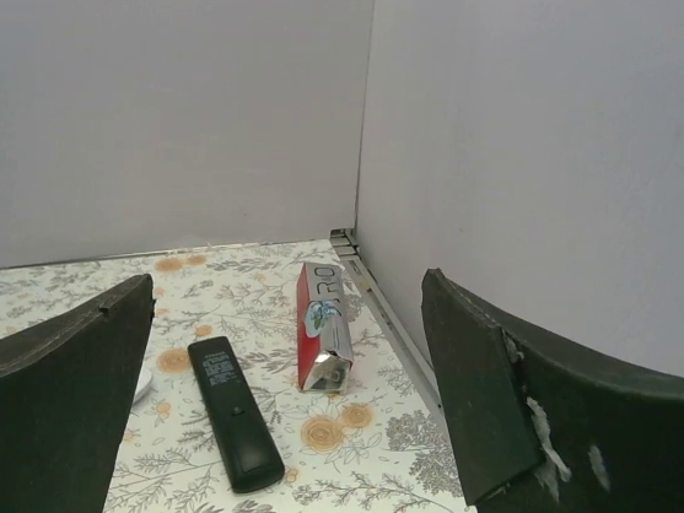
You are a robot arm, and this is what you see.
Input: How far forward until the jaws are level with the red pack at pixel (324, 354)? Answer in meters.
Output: 0.128 m forward.
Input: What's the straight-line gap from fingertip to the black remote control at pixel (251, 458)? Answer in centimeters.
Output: approx 30.6 cm
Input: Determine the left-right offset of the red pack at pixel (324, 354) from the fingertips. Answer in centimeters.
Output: Close to 3.4 cm right.
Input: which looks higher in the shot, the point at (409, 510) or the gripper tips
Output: The gripper tips are higher in the shot.
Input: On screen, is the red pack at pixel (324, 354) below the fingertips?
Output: Yes.
